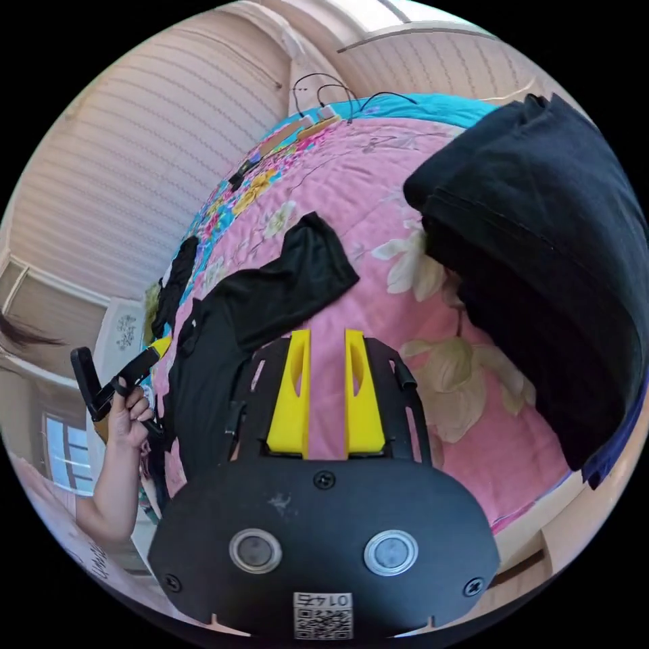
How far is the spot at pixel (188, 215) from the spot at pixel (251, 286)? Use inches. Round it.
57in.
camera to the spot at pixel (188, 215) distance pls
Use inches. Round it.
41in.
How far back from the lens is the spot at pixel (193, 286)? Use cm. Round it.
53cm.
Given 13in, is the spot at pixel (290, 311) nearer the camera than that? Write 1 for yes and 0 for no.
1
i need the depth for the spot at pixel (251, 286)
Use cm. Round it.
29cm.
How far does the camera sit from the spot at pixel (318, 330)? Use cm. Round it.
20cm.
